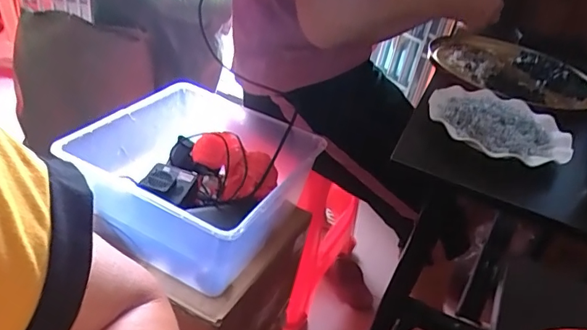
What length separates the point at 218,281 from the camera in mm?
691

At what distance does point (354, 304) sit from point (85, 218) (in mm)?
1189

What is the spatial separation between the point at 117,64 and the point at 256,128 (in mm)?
623

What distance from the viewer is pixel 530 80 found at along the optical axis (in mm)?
846

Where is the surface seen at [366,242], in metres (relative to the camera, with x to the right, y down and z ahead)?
(0.220, 0.234, 1.468)

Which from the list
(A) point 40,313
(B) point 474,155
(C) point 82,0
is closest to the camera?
(A) point 40,313

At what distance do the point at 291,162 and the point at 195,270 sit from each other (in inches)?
11.59

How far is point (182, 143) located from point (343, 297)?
0.72 metres

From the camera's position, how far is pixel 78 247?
10.23 inches

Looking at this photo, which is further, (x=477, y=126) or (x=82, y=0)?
(x=82, y=0)

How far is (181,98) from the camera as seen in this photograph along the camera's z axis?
0.89 m

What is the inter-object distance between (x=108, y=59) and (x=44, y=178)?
45.22 inches

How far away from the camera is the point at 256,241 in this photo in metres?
0.81

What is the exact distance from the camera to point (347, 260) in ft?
4.89

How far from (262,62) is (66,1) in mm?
1501

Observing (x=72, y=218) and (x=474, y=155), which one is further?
(x=474, y=155)

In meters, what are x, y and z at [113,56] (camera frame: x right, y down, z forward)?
(-0.484, -0.291, 1.311)

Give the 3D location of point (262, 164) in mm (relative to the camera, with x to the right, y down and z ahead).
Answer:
(-52, -2, 833)

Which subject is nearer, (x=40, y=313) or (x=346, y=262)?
(x=40, y=313)

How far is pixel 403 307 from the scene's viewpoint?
2.335ft

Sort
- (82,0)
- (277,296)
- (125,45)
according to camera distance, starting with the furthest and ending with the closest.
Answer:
(82,0), (125,45), (277,296)

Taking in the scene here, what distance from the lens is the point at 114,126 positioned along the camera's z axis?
77.9 cm

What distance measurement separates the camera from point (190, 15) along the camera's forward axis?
136.8 cm
